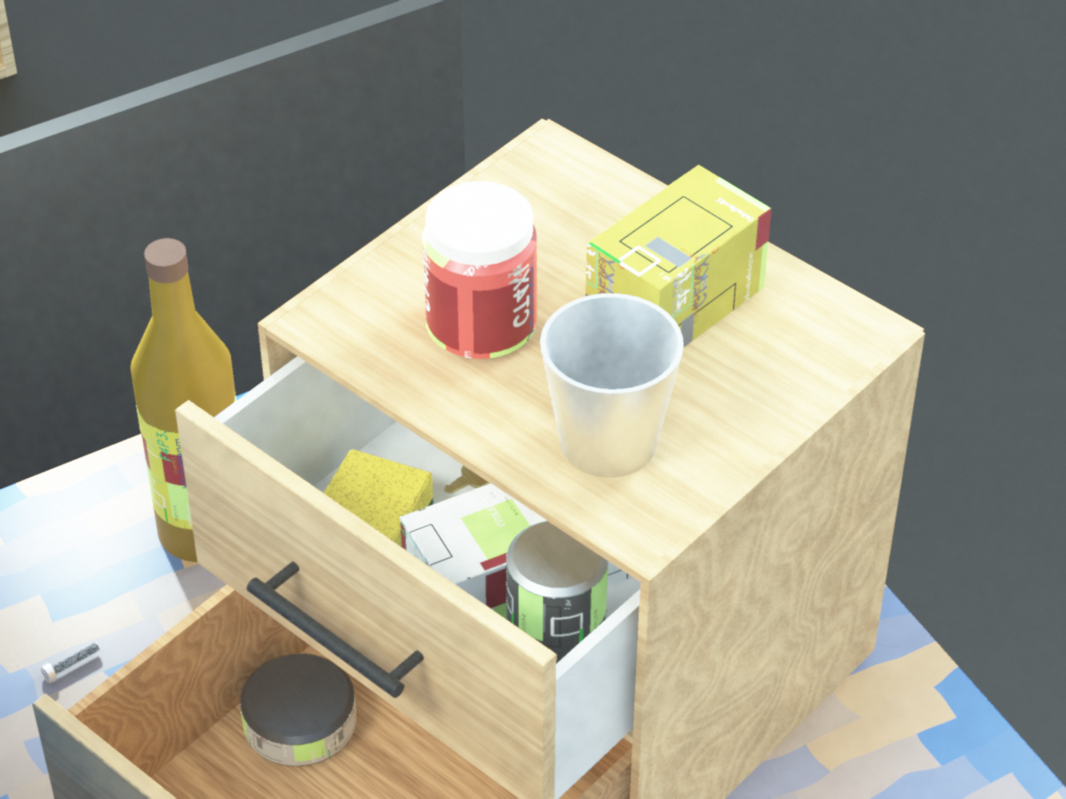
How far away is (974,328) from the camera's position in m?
3.332

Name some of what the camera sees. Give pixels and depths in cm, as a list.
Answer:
- cup [610,359]: 160.0 cm
- jar [480,270]: 159.9 cm

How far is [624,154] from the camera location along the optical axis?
358.4cm

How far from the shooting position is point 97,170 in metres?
2.225

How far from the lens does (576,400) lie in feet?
5.013

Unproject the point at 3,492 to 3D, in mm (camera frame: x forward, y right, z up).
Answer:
(2037, -437, -76)

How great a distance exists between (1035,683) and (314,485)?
136.5cm

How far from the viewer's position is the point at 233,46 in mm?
3762

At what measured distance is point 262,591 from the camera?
5.332 ft

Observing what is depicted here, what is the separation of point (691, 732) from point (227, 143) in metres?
0.840

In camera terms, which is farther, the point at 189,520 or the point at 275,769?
the point at 189,520

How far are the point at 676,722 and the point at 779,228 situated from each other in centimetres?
187.2

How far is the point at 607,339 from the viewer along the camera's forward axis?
1591mm

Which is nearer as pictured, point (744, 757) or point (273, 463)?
point (273, 463)

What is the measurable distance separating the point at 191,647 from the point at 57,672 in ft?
0.552

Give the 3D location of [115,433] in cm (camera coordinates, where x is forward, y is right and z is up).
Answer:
(245.1, -41.4, -3.4)

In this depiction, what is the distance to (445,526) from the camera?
1685 mm

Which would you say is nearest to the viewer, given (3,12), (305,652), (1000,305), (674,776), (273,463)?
(273,463)
